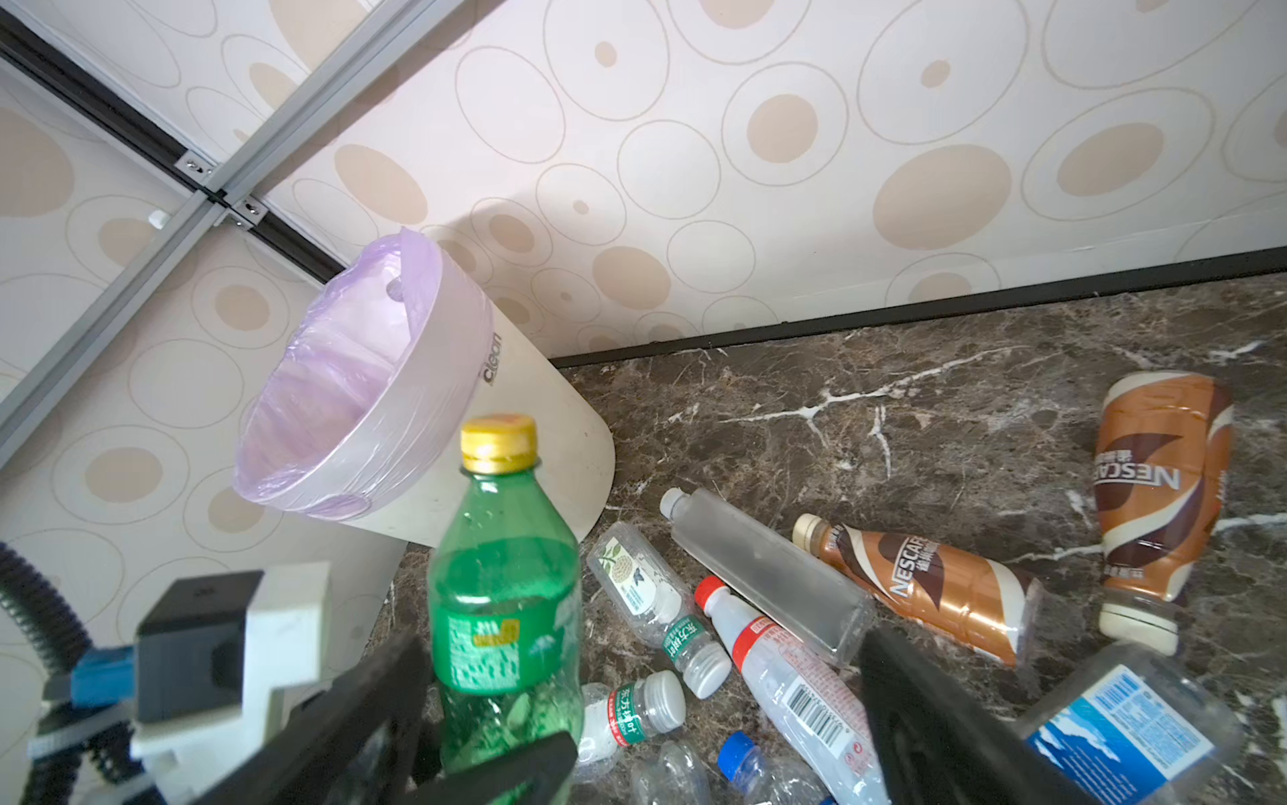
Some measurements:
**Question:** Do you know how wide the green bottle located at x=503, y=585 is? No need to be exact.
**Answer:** A gripper closing on the green bottle located at x=503, y=585 needs an opening of about 6 cm.

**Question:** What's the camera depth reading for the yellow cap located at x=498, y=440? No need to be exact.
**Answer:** The estimated depth of the yellow cap located at x=498, y=440 from the camera is 17 cm.

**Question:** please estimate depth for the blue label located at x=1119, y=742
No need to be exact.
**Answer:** The blue label located at x=1119, y=742 appears at a camera distance of 24 cm.

